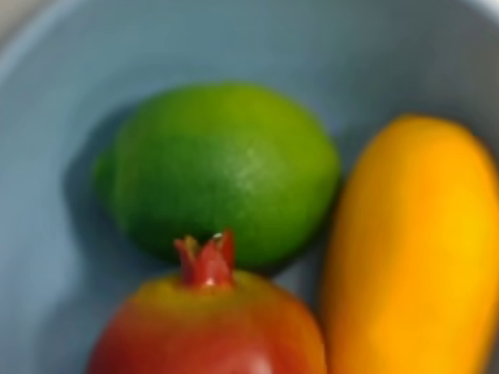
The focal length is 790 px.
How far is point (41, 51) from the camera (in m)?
0.242
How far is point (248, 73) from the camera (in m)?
0.306
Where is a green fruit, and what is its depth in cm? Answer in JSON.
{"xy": [222, 166], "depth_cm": 24.8}
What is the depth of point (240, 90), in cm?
26.9
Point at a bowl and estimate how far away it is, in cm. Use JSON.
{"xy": [16, 193], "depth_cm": 25.9}
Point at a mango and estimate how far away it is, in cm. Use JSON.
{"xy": [420, 271], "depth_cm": 24.0}
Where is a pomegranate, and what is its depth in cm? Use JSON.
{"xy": [209, 356], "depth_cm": 20.6}
